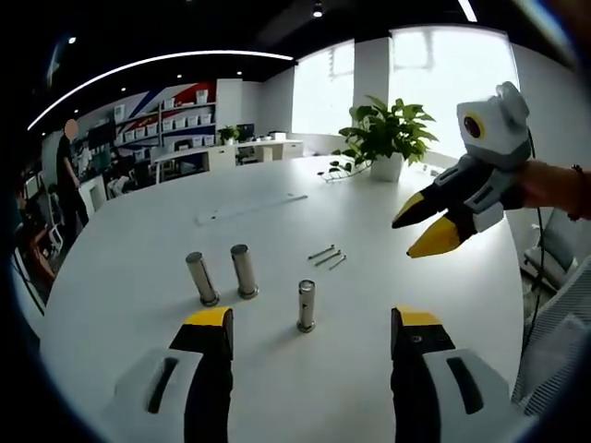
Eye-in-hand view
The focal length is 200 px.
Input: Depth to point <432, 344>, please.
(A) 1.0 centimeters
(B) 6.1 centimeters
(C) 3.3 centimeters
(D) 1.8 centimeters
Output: B
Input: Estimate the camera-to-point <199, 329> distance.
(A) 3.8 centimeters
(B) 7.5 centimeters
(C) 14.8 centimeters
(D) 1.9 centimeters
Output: B
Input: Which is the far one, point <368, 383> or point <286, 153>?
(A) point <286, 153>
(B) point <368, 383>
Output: A
